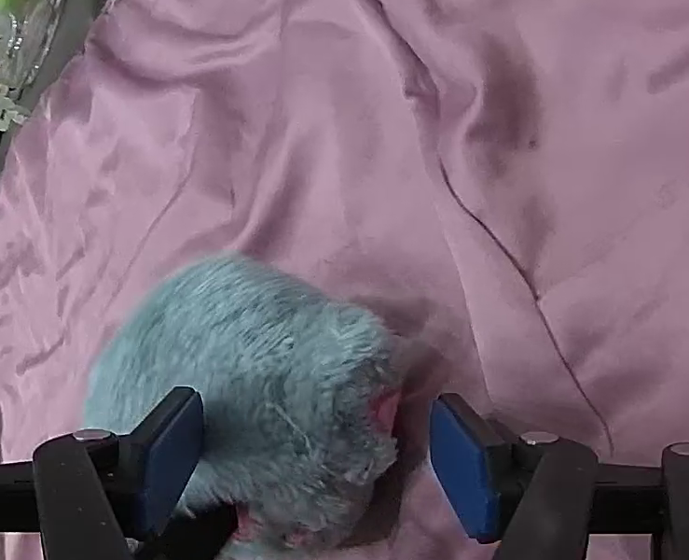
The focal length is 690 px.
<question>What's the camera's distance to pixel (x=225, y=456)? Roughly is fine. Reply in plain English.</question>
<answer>The depth of pixel (x=225, y=456) is 14 cm.</answer>
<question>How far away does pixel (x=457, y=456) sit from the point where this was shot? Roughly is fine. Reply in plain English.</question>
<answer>The range from the camera to pixel (x=457, y=456) is 11 cm.</answer>
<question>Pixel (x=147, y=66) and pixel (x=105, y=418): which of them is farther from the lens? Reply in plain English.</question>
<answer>Of pixel (x=147, y=66) and pixel (x=105, y=418), the one sitting further away is pixel (x=147, y=66).</answer>
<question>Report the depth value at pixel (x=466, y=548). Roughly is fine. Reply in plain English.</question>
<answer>The camera sees pixel (x=466, y=548) at a depth of 16 cm.</answer>
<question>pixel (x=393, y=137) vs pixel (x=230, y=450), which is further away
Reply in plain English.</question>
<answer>In this photo, of pixel (x=393, y=137) and pixel (x=230, y=450), the more distant one is pixel (x=393, y=137).</answer>
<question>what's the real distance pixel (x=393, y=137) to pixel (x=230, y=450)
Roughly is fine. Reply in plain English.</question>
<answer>Between pixel (x=393, y=137) and pixel (x=230, y=450), the distance is 11 cm.</answer>
